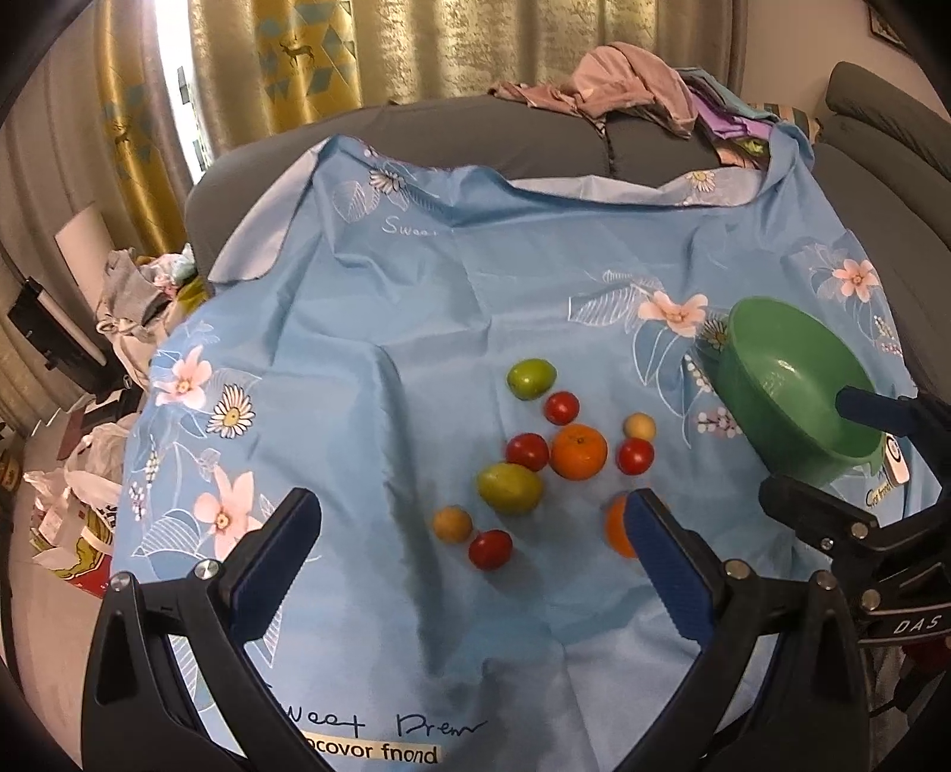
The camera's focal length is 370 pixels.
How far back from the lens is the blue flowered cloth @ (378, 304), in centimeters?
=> 39.9 centimeters
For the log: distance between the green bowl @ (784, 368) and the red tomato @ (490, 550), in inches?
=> 14.8 inches
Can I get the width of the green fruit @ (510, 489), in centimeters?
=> 4.4 centimeters
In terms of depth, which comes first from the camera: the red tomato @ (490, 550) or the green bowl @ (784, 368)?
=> The red tomato
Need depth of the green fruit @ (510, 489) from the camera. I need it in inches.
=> 9.2 inches
